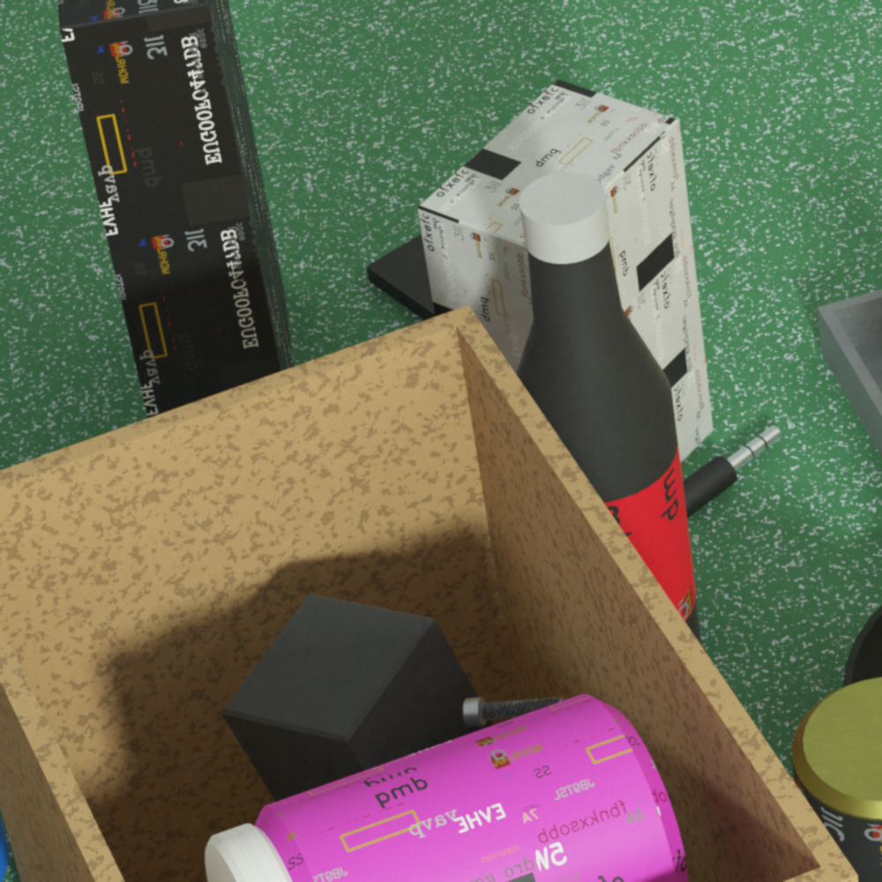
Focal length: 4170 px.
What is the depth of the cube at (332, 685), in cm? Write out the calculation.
Real size ≈ 7.8 cm
Opposite edges: (231, 730), (445, 637)
Size in pixels = √((445 - 231)² + (730 - 637)²) = 233 px
Distance from the camera = focal length · real size / size in pixels = 4170 · 7.8 / 233 = 139.6 cm
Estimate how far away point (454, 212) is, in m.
1.564
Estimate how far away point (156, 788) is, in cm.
149.0
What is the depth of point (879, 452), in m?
1.669
